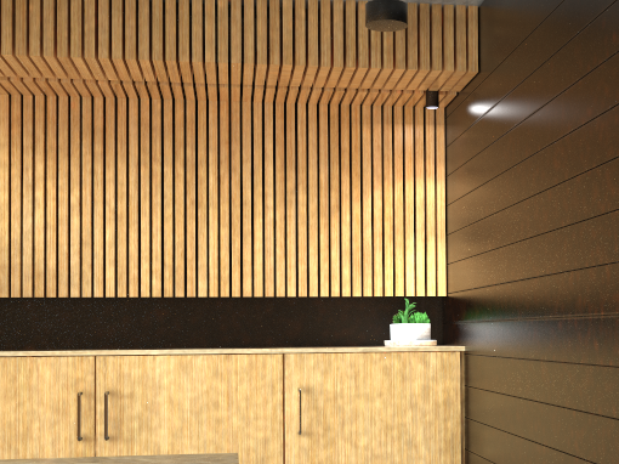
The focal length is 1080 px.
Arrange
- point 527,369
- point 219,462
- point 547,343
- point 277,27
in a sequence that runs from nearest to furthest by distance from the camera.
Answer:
point 219,462 → point 547,343 → point 527,369 → point 277,27

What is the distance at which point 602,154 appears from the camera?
15.1 feet

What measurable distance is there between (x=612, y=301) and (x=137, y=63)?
373 centimetres

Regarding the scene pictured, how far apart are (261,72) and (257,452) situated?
2.50m

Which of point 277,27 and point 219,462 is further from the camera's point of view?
point 277,27

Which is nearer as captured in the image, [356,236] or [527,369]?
[527,369]

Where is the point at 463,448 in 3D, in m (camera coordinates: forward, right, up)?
(7.33, 1.06, -1.50)

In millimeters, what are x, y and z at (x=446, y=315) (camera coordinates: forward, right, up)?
(8044, 1027, -625)

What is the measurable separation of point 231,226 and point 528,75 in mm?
3019

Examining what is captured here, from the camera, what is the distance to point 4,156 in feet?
25.8

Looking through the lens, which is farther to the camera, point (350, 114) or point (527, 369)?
point (350, 114)

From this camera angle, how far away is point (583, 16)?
4.92 meters

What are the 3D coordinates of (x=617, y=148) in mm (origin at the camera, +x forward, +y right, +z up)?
(4436, 1288, 352)

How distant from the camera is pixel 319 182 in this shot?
26.3 ft

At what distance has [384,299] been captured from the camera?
818 cm

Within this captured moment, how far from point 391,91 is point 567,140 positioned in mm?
2738

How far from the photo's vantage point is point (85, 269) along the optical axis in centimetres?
784

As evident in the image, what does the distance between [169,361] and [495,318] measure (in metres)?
2.21

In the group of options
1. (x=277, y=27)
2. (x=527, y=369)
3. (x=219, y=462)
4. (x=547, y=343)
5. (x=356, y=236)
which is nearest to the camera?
(x=219, y=462)

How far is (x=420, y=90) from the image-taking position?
7676mm

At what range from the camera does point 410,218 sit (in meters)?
8.04

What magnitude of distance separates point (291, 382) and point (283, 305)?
973 millimetres

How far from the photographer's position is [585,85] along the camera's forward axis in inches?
192
